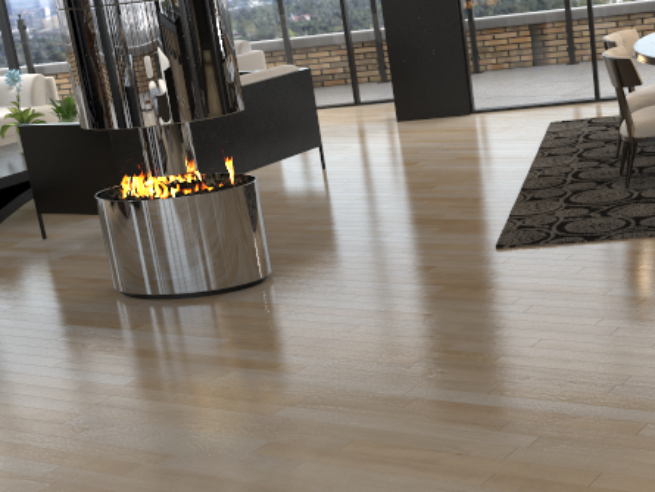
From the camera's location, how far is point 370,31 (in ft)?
41.4

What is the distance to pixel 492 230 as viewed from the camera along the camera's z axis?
7.21 meters

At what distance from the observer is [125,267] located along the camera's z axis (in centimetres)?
684

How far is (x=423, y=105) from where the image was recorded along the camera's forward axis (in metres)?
11.3

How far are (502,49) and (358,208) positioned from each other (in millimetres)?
3499

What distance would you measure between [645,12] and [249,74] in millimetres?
3631

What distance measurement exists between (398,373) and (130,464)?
1132 millimetres

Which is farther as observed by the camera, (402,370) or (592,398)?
(402,370)

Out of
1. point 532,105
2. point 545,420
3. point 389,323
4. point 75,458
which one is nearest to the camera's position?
point 545,420

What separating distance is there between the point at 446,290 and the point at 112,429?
6.12ft

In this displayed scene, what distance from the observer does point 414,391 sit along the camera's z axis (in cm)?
495

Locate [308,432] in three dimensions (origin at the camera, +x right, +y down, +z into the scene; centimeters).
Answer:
(-7, 68, 471)

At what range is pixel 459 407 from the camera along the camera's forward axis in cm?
472

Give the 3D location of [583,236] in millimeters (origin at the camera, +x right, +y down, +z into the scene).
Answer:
(1342, -51, 6734)

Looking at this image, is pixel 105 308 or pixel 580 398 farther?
pixel 105 308

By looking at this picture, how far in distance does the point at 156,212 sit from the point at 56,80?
22.0 feet

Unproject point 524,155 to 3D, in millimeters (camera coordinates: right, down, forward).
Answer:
(1401, -643, 9184)

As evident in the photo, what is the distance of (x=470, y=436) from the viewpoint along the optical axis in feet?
14.6

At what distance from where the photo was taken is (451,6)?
11065 mm

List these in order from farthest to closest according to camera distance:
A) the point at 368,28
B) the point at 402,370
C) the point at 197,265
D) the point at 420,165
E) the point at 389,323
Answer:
the point at 368,28 → the point at 420,165 → the point at 197,265 → the point at 389,323 → the point at 402,370

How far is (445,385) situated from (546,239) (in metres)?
2.05

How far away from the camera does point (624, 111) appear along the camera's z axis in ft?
24.7

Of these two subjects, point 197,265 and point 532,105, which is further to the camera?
point 532,105
